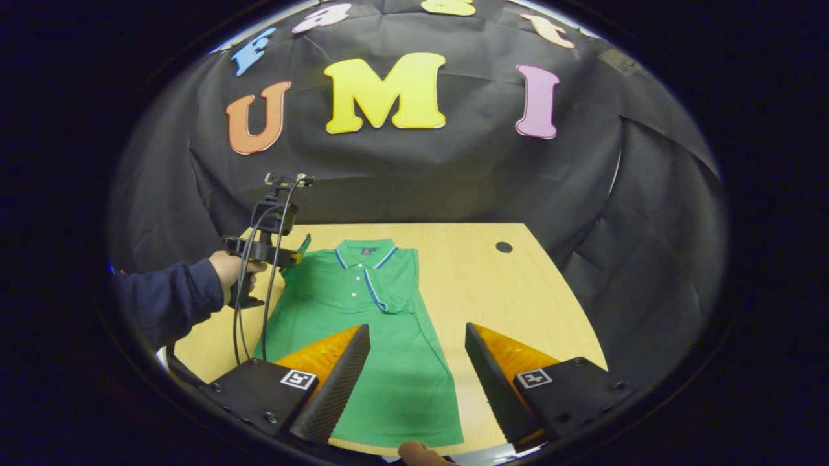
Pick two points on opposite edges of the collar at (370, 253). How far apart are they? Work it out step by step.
Actual size ≈ 16.2 cm
Endpoints: (337, 255), (393, 253)
Size in pixels = √((393 - 337)² + (255 - 253)²) = 56 px
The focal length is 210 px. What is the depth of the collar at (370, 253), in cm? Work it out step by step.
Distance from the camera = focal length · actual size / size in pixels = 210 · 16.2 / 56 = 60.8 cm
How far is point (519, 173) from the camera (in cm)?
59.4
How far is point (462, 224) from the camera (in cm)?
71.7
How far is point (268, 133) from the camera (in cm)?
47.3
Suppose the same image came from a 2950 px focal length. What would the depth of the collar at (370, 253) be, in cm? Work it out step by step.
Distance from the camera = focal length · actual size / size in pixels = 2950 · 16.2 / 56 = 853.4 cm
